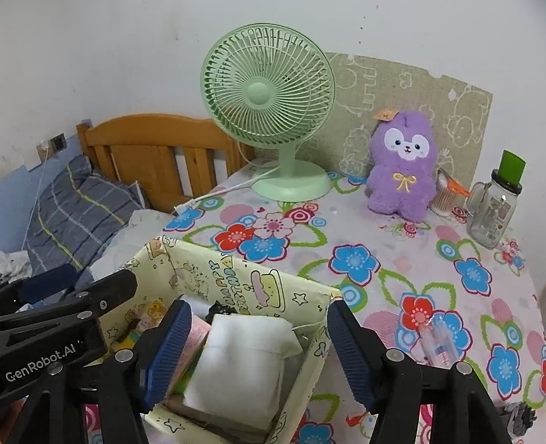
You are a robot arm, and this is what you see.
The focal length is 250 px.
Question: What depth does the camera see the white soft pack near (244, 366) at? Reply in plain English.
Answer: Looking through the camera, the white soft pack near (244, 366) is about 16.4 centimetres away.

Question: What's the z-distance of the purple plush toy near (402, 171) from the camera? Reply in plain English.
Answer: Measured from the camera, the purple plush toy near (402, 171) is 41.0 centimetres away.

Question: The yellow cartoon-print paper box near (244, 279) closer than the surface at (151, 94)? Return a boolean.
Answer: true

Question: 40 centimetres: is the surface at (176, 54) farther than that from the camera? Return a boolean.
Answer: true

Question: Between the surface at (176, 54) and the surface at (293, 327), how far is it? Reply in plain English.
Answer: The Euclidean distance from the surface at (293, 327) to the surface at (176, 54) measures 74.7 centimetres.

